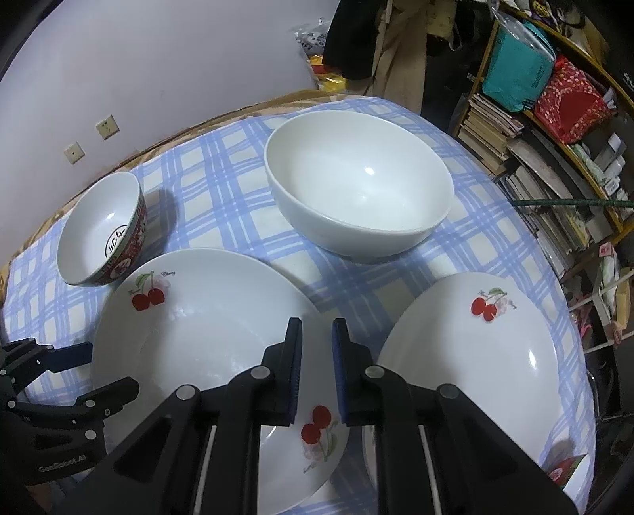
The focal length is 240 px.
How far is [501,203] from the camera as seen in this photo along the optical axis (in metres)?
0.222

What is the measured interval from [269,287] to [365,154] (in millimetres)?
140

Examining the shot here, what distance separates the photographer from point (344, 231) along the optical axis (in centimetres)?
12.4

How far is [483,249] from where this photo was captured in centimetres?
18.9

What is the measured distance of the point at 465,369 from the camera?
0.473ft

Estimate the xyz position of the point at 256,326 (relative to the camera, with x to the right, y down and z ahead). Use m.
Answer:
(-0.039, 0.042, 0.153)

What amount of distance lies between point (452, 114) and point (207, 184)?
2.926ft

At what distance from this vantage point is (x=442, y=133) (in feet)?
0.928

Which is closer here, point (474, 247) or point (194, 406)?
point (194, 406)

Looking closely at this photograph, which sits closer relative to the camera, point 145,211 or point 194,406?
point 194,406

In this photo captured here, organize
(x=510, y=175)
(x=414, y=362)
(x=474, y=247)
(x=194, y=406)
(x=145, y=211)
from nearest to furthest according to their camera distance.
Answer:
(x=194, y=406), (x=414, y=362), (x=145, y=211), (x=474, y=247), (x=510, y=175)

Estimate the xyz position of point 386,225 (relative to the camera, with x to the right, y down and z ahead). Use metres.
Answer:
(0.057, -0.031, 0.193)

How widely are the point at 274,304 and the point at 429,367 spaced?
0.377ft

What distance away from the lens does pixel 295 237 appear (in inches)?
7.32

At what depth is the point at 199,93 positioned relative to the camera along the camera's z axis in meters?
0.733

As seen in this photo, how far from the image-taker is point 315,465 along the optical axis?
10.8 cm

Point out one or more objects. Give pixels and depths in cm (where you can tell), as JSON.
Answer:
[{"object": "plain white bowl", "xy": [357, 178], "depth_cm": 20.6}, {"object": "crowded bookshelf", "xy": [555, 131]}]

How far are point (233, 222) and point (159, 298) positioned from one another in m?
0.085
